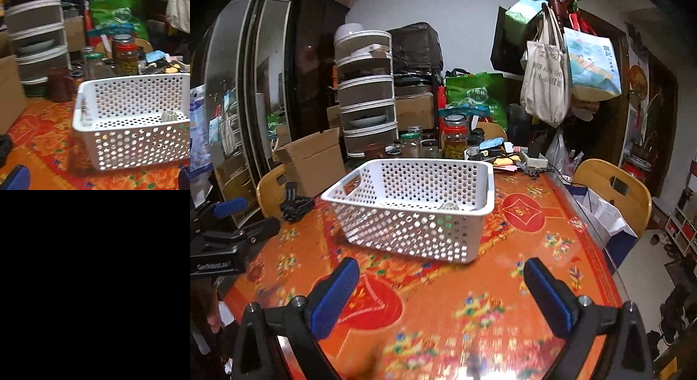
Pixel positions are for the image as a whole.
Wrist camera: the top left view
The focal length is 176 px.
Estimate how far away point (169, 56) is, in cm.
80.7
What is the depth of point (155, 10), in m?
1.231
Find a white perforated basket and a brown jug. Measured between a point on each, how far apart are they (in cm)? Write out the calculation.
White perforated basket: at (152, 146), depth ≈ 29.2 cm
Brown jug: at (59, 85), depth ≈ 59.4 cm
Offset in the image plane ≈ 28.6 cm
Depth offset = 59.4 − 29.2 = 30.2 cm
Distance = √(offset in the image plane² + depth offset²) = √(28.6² + 30.2²) = 41.6 cm
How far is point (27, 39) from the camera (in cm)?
59.7
